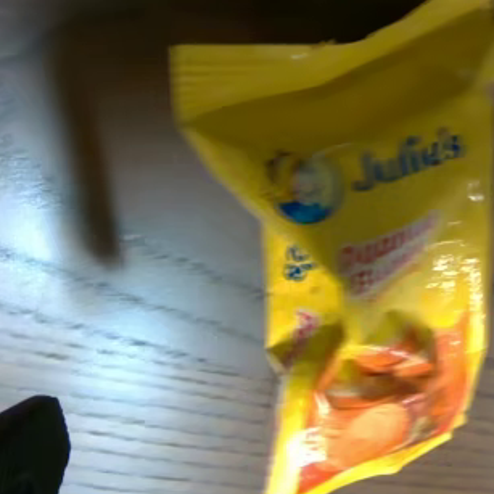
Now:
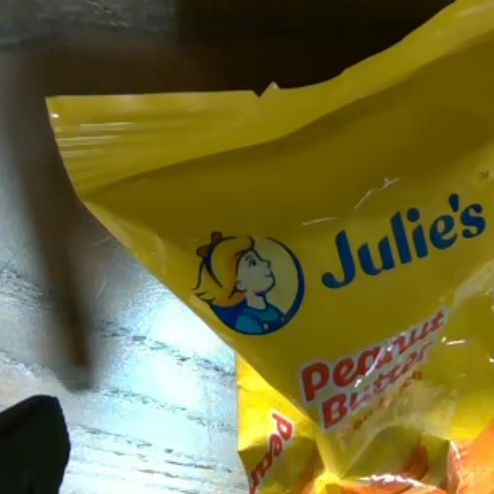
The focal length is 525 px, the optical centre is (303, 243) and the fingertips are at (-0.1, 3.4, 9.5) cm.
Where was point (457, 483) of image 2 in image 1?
[439, 364]
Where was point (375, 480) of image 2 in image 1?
[381, 351]
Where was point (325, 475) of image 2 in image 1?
[347, 347]
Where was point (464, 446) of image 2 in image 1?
[443, 334]
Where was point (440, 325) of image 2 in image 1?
[431, 226]
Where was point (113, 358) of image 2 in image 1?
[135, 266]
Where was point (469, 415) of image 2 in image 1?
[447, 308]
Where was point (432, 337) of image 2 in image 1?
[425, 234]
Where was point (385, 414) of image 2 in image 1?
[390, 296]
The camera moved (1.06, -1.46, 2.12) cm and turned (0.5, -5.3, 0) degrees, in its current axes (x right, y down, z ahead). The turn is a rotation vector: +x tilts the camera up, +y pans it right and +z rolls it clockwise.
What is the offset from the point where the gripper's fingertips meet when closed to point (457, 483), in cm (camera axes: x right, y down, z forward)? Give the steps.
In image 1: (439, 364)
Lens distortion: small
Corrected for the turn = (439, 364) rotated by (-0.5, 5.3, 0) degrees = (493, 372)
Parallax in y = 372 - 483 = -111 px
Pixels from centre = 372 - 243 = 129 px
Depth = (focal length * move down - pixels from centre * move ahead) / parallax = (525 * (-1.46) - 129 * 2.12) / (-111) = (-766.5 - 273.48) / (-111) = -1039.98 / (-111) = 9.4 cm
Right of the camera = (x - centre x) * depth / focal length = (457 - 303) * 9.4 / 525 = 2.8 cm
Down from the camera = (y - centre y) * depth / focal length = (483 - 243) * 9.4 / 525 = 4.3 cm
From the fingertips = (right, down, depth) - fingertips = (2.8, 4.3, 9.4) - (-0.1, 3.4, 9.5) = (2.9, 0.9, -0.1) cm
Between the fingers? maybe
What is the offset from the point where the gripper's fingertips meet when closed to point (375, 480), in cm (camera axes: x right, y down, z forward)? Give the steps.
In image 1: (381, 351)
Lens distortion: small
Corrected for the turn = (381, 351) rotated by (-0.5, 5.3, 0) degrees = (432, 358)
Parallax in y = 358 - 480 = -122 px
Pixels from centre = 358 - 243 = 115 px
Depth = (focal length * move down - pixels from centre * move ahead) / parallax = (525 * (-1.46) - 115 * 2.12) / (-122) = (-766.5 - 243.8) / (-122) = -1010.3 / (-122) = 8.3 cm
Right of the camera = (x - centre x) * depth / focal length = (375 - 303) * 8.3 / 525 = 1.1 cm
Down from the camera = (y - centre y) * depth / focal length = (480 - 243) * 8.3 / 525 = 3.7 cm
From the fingertips = (right, down, depth) - fingertips = (1.1, 3.7, 8.3) - (-0.1, 3.4, 9.5) = (1.2, 0.3, -1.2) cm
Between the fingers? yes
